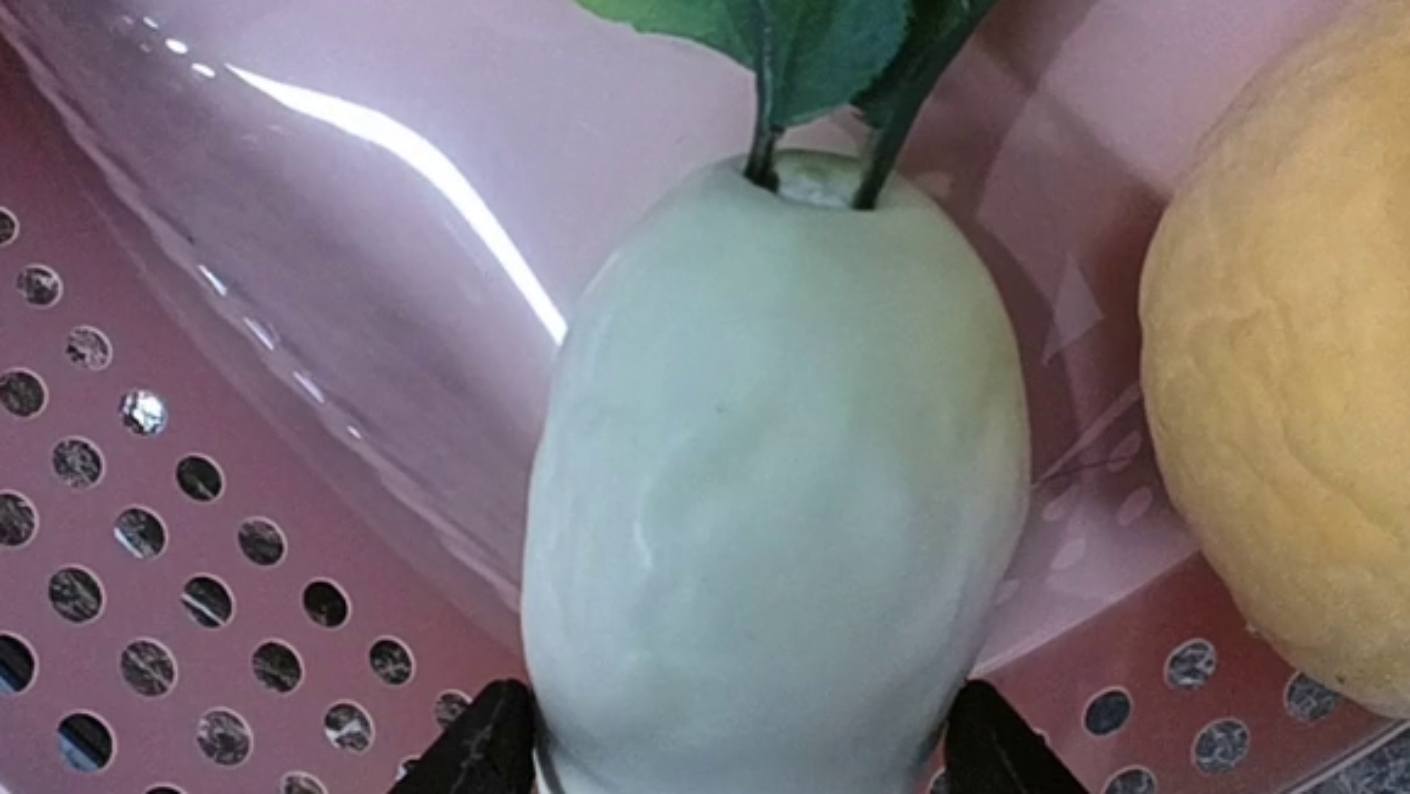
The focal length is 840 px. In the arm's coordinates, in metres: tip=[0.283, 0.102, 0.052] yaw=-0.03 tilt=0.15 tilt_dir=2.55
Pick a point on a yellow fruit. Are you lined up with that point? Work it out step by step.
Yellow fruit: pixel (1340, 298)
Spot straight below the gripper: (740, 724)
Error right in the image ≈ 0.048 m
Error up in the image ≈ 0.063 m
Image right, in the arm's axes = (cos(yaw), sin(yaw)) = (cos(-0.03), sin(-0.03)) = (1.000, -0.030)
Image up, in the arm's axes = (-sin(yaw), cos(yaw)) = (0.030, 1.000)
Move = error right × image right + error up × image up = 0.048 × (1.000, -0.030) + 0.063 × (0.030, 1.000) = (0.050, 0.062) m
New position = tip + move = (0.283, 0.102) + (0.050, 0.062) = (0.333, 0.164) m
Length of the move = √(0.050² + 0.062²) = 0.080 m
Lined up (within 0.02 m)? 0.080 ≥ 0.02, so no
